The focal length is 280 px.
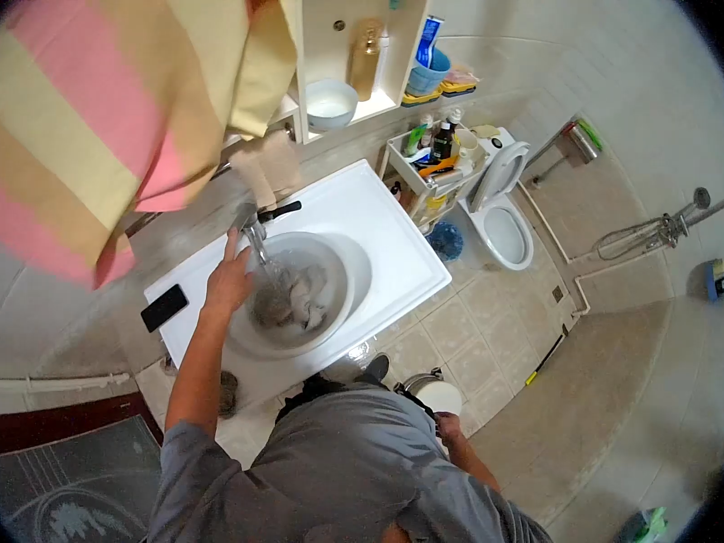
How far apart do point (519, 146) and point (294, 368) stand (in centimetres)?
126.4

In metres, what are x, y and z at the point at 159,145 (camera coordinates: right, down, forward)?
(-0.253, -0.161, 0.254)

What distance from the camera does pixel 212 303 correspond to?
43.2 cm

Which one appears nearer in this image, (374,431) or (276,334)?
(374,431)

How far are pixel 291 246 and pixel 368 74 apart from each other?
1.672 ft

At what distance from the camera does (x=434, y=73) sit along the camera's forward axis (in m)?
0.41

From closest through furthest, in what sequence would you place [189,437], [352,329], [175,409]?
[189,437], [175,409], [352,329]

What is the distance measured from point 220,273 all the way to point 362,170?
54.0 cm

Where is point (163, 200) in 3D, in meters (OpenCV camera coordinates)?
(-0.275, -0.100, 0.305)

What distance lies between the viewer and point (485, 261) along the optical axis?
182.4 centimetres

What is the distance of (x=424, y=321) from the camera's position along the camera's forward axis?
1.60 metres

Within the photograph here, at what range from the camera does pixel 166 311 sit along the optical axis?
659mm

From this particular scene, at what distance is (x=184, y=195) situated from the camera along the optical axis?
1.062ft

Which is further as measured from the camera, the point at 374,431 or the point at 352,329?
the point at 352,329

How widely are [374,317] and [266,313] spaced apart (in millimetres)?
296

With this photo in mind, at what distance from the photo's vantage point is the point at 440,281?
0.77 meters

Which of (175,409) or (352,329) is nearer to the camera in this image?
(175,409)

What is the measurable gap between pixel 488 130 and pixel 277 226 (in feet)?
3.42

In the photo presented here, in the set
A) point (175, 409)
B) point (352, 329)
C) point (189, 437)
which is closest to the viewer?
point (189, 437)

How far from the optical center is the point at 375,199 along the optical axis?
0.80 m

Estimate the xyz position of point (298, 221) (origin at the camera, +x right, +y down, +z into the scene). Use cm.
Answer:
(-17.8, -14.2, 76.2)

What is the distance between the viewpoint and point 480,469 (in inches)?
16.27

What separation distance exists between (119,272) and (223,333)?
8.53 inches
